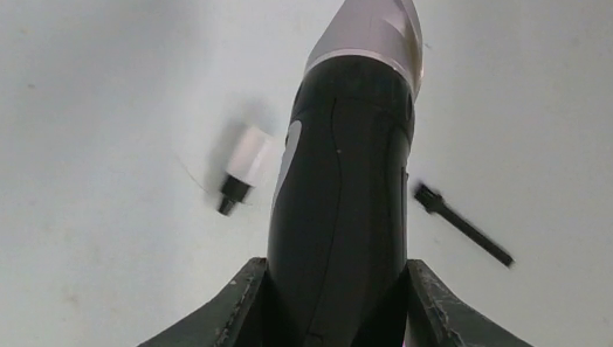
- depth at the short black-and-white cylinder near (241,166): 30.1 centimeters.
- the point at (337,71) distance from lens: 14.9 centimeters.
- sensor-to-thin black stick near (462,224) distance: 31.5 centimeters.
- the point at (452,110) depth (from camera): 31.8 centimeters.
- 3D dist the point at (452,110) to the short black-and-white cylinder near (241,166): 13.7 centimeters.
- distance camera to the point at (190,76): 31.5 centimeters.
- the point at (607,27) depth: 32.1 centimeters.
